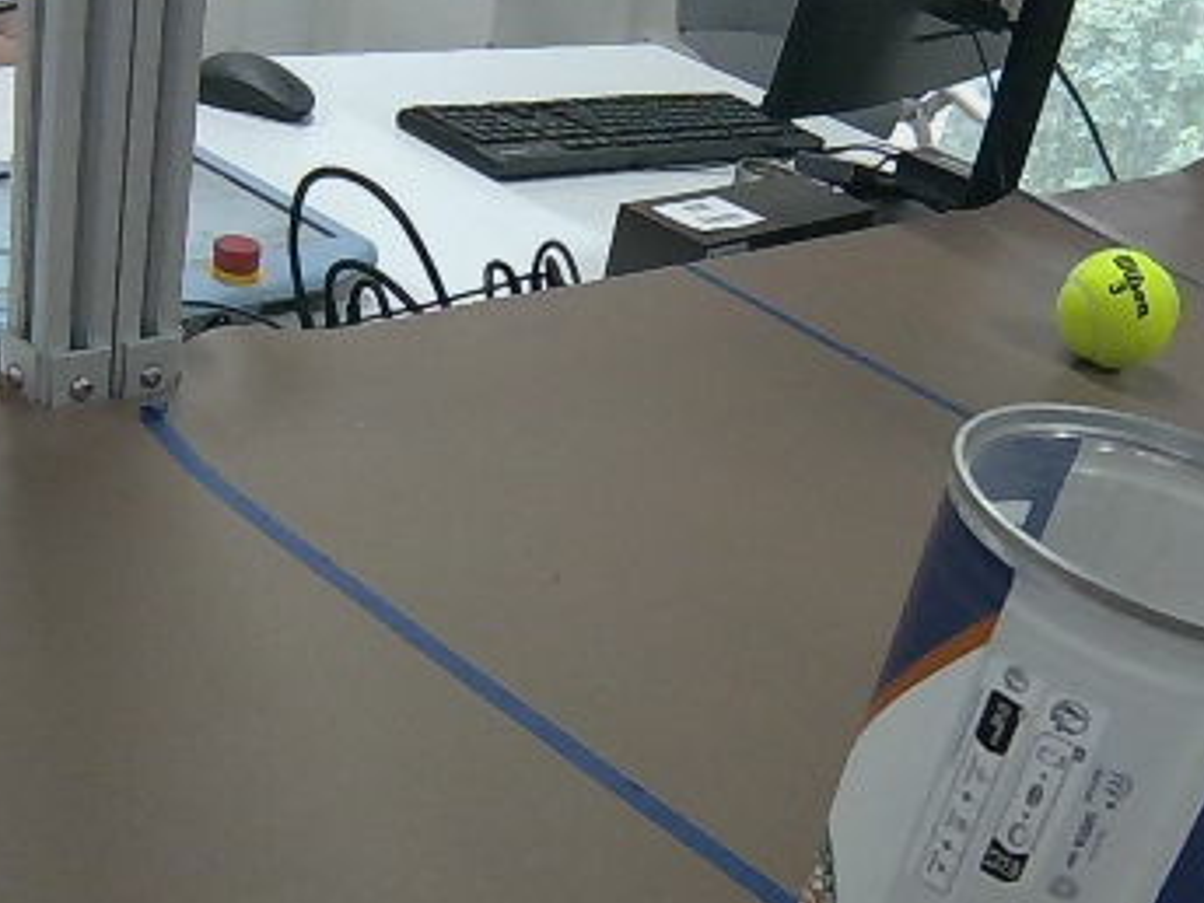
Input: Does the ball at (1118, 295) surpass 2.9cm in width?
Output: yes
